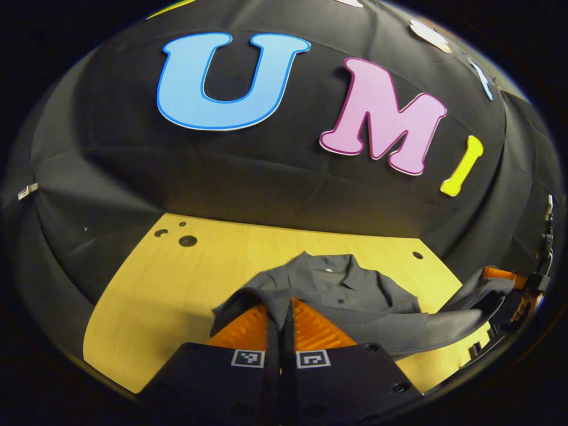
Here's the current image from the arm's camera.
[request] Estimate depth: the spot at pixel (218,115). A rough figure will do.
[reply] I'd say 353 millimeters.
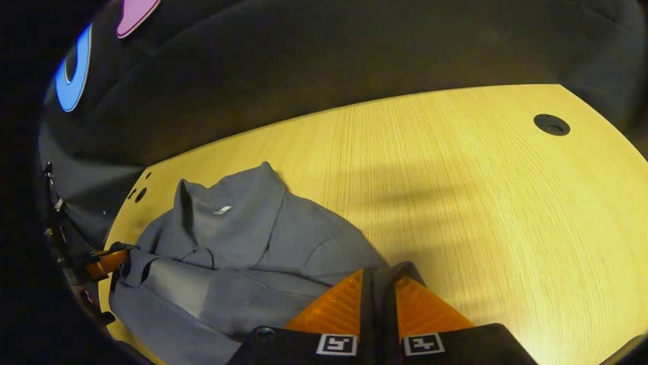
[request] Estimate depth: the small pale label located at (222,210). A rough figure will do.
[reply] I'd say 276 millimeters.
